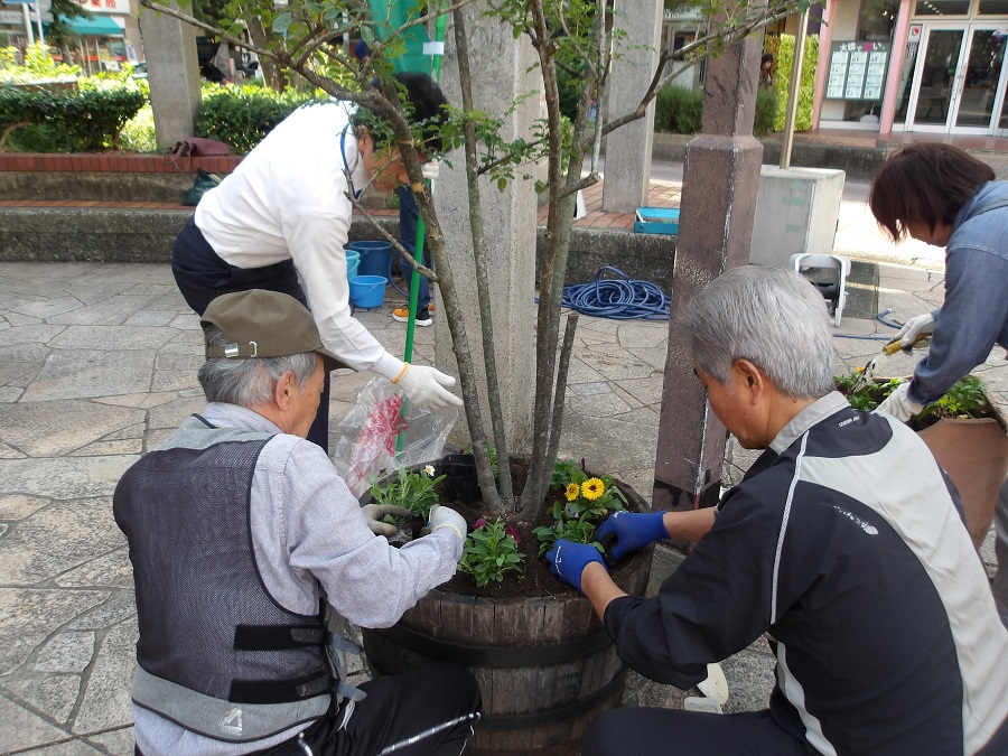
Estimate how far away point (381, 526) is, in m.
1.612
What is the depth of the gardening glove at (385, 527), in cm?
165.2
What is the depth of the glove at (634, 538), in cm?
158.5
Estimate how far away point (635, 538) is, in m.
1.532
